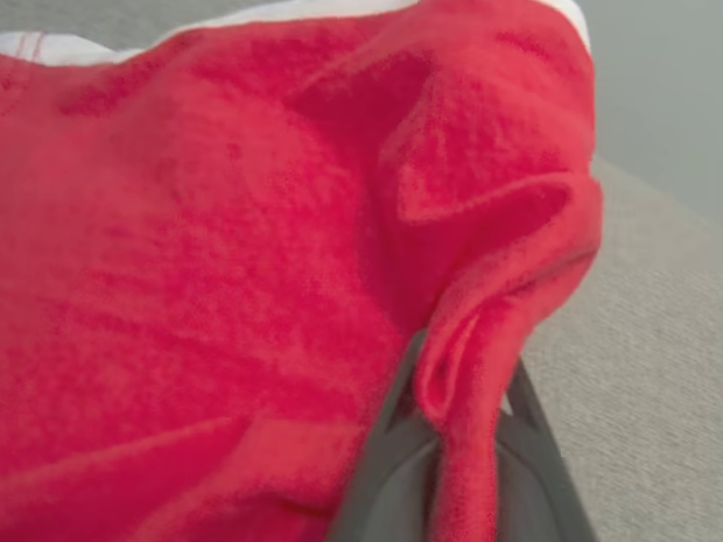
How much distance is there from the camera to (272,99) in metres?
0.129

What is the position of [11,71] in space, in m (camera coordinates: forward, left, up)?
(0.161, 0.088, 0.051)

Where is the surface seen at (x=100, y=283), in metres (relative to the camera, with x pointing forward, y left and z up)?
(0.116, 0.048, -0.003)

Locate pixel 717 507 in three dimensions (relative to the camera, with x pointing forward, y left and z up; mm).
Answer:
(180, -122, -82)

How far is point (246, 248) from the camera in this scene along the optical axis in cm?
12.0

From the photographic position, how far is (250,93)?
0.428 feet

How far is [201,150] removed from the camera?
0.125 metres

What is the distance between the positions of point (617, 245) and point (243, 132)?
0.640 ft

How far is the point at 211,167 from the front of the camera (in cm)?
12.4

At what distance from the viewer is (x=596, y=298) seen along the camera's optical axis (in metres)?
0.224

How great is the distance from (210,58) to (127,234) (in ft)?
0.139

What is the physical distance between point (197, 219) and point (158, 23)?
0.487 ft

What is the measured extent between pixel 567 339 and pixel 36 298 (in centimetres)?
16.2

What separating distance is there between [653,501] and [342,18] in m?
0.168

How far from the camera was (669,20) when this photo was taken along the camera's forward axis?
1.651ft

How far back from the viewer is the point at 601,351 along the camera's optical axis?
0.206 metres

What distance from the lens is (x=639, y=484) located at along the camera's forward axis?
175mm
